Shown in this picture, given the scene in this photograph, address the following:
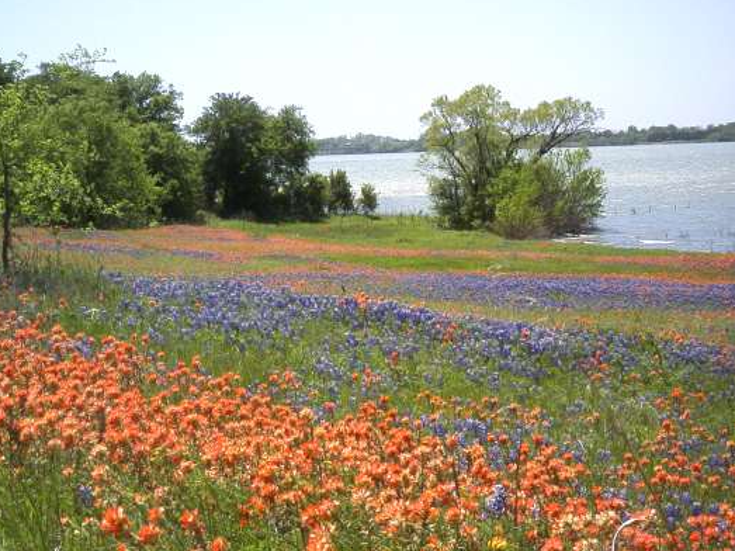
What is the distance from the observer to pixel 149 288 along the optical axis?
13047 mm

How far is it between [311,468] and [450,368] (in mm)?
6831

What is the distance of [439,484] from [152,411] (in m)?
2.01

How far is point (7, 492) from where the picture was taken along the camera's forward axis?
14.6 ft

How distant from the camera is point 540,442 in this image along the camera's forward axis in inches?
221

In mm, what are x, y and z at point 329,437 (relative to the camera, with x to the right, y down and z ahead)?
(-245, 1047, 5173)

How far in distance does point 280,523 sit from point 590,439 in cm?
532

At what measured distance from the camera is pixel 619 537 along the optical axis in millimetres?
3974

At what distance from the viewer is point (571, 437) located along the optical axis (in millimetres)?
8624

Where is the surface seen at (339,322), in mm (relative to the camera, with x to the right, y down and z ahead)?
(-460, 770, 13103)

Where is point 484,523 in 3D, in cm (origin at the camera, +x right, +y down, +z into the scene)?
(64, 136, 441)

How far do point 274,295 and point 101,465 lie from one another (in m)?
10.1

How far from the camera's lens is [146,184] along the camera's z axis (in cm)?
5527

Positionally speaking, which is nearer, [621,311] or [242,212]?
[621,311]

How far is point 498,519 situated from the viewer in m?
4.53

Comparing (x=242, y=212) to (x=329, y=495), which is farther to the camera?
(x=242, y=212)

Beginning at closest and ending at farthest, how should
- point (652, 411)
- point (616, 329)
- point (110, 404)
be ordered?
point (110, 404) → point (652, 411) → point (616, 329)

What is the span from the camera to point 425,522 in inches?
156

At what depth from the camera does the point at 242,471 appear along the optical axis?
4.69 meters

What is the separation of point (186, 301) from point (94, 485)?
848 cm

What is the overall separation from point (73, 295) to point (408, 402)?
5526mm

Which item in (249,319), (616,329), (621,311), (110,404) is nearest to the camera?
(110,404)

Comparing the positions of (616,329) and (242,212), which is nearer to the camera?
(616,329)
